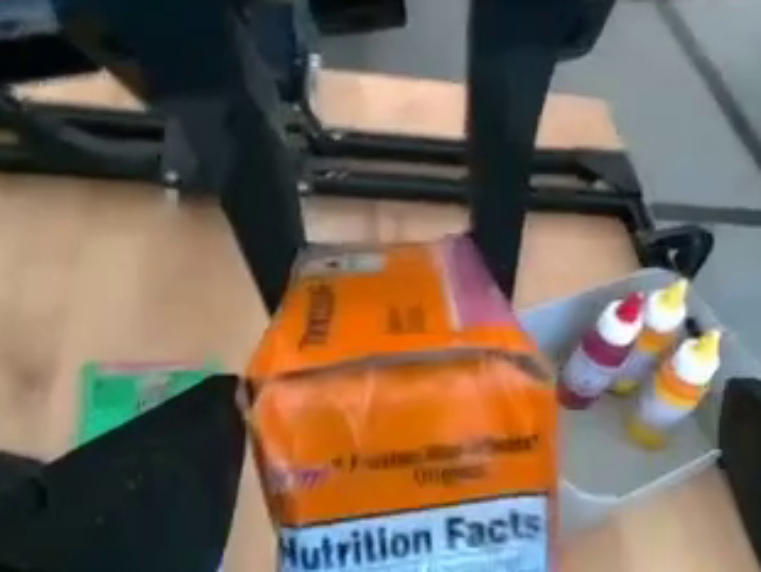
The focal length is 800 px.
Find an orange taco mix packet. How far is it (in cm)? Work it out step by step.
Location: (401, 371)
Endpoints: (263, 487), (555, 479)
Apparent size = sqrt((555 - 263)^2 + (487 - 479)^2) = 292 px
Physical size: about 3.7 cm
Distance from the camera = focal length * physical size / apparent size = 800 * 3.7 / 292 = 10.1 cm
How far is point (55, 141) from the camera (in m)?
0.631
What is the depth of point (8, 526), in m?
0.065
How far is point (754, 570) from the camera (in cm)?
54.5
